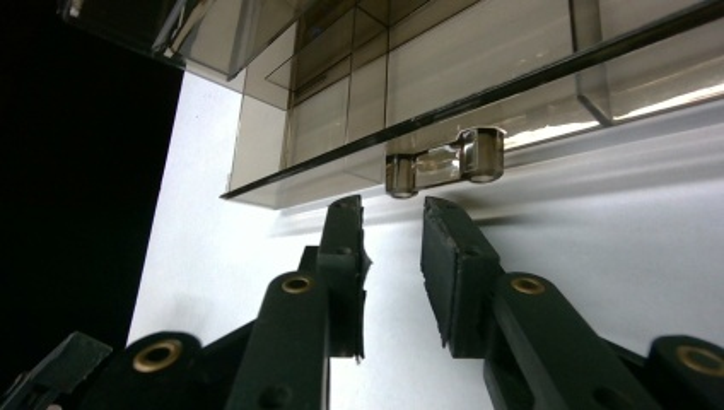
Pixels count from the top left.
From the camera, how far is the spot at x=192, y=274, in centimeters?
28.3cm from the camera.
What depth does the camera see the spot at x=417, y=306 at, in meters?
0.117m from the camera.
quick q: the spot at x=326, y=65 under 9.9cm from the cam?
Nope.
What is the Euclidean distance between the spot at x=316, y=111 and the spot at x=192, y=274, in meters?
~0.176m
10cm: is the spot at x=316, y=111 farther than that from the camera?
Yep.
